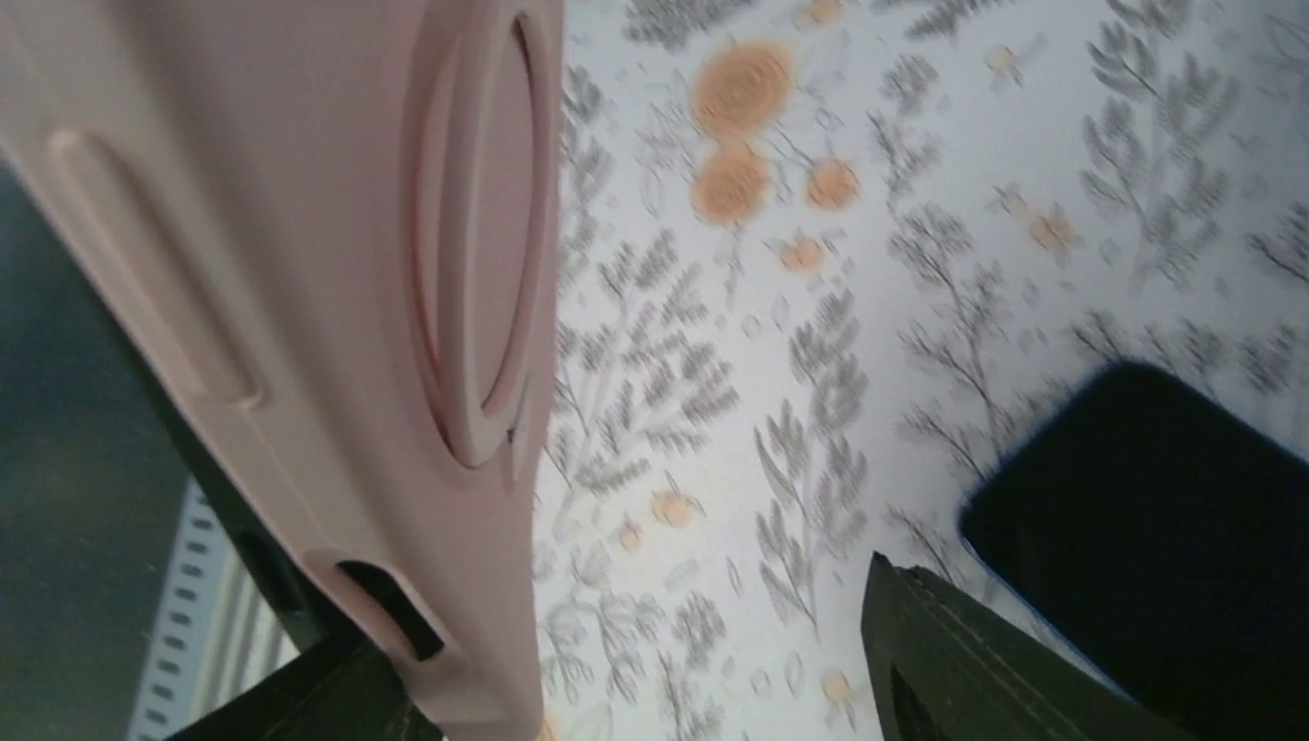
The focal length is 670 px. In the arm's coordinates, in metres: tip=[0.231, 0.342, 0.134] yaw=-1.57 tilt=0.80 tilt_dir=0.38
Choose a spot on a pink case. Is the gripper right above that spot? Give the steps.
Pink case: pixel (257, 246)
Spot straight below the gripper: (820, 592)
Gap right in the picture ≈ -0.004 m
Gap up in the picture ≈ 0.027 m
Picture right, in the arm's axes = (cos(yaw), sin(yaw)) = (cos(-1.57), sin(-1.57)) = (0.001, -1.000)
Picture up, in the arm's axes = (-sin(yaw), cos(yaw)) = (1.000, 0.001)
Move = gap right × picture right + gap up × picture up = -0.004 × (0.001, -1.000) + 0.027 × (1.000, 0.001) = (0.027, 0.004) m
Target = tip + move = (0.231, 0.342) + (0.027, 0.004) = (0.258, 0.346) m
Length of the move = √(0.027² + 0.004²) = 0.027 m
Lined up (within 0.02 m)? 0.027 ≥ 0.02, so no
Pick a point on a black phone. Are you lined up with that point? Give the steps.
Black phone: pixel (1138, 517)
Spot straight below the gripper: (820, 592)
Gap right in the picture ≈ 0.085 m
Gap up in the picture ≈ 0.020 m
Picture right, in the arm's axes = (cos(yaw), sin(yaw)) = (cos(-1.57), sin(-1.57)) = (0.001, -1.000)
Picture up, in the arm's axes = (-sin(yaw), cos(yaw)) = (1.000, 0.001)
Move = gap right × picture right + gap up × picture up = 0.085 × (0.001, -1.000) + 0.020 × (1.000, 0.001) = (0.020, -0.085) m
Target = tip + move = (0.231, 0.342) + (0.020, -0.085) = (0.251, 0.257) m
Length of the move = √(0.020² + (-0.085)²) = 0.087 m
Lined up (within 0.02 m)? 0.087 ≥ 0.02, so no
